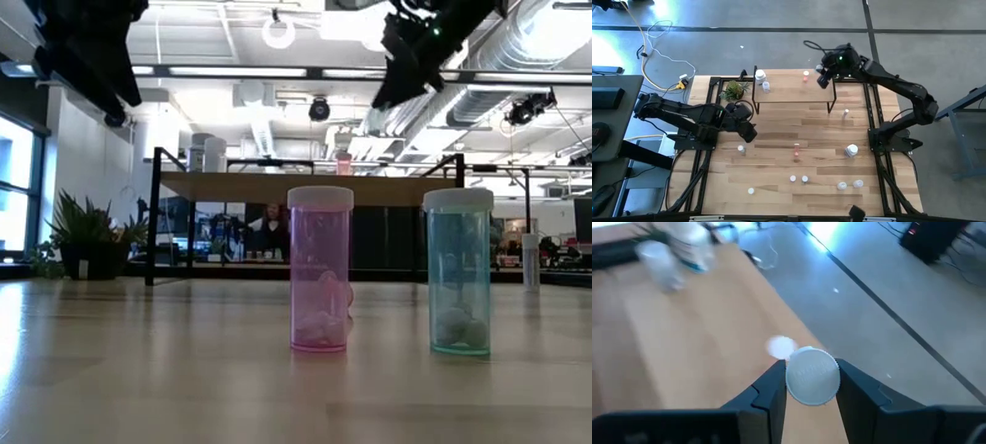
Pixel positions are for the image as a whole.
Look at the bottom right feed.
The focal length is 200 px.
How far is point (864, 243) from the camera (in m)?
2.287
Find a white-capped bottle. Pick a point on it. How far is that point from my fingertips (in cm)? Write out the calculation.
Where the fingertips would meet: at (812, 367), depth ≈ 10.9 cm
White-capped bottle: at (813, 377), depth ≈ 9.2 cm
Forward = object depth - fingertip depth = 9.2 - 10.9 = -1.7 cm
Right of the fingertips ≈ -0.1 cm
Down from the fingertips ≈ 0.1 cm
Straight-line distance = sqrt(forward^2 + right^2 + down^2) = sqrt((-1.7)^2 + (-0.1)^2 + 0.1^2) = 1.7 cm
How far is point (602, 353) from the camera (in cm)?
37.0
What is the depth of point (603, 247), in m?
0.488
